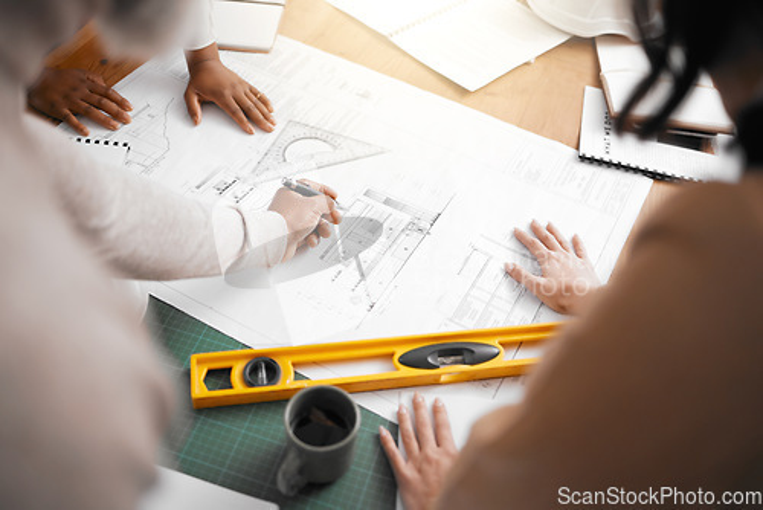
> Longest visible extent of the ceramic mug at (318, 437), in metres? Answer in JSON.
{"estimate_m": 0.117}
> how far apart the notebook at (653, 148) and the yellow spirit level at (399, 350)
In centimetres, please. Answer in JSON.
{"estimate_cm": 57.7}
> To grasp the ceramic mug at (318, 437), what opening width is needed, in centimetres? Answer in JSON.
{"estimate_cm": 7.6}
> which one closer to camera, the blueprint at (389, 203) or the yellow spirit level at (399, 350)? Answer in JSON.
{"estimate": "yellow spirit level"}
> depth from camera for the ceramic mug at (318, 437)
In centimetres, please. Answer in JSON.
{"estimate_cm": 84.7}
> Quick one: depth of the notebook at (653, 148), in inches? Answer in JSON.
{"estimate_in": 50.3}
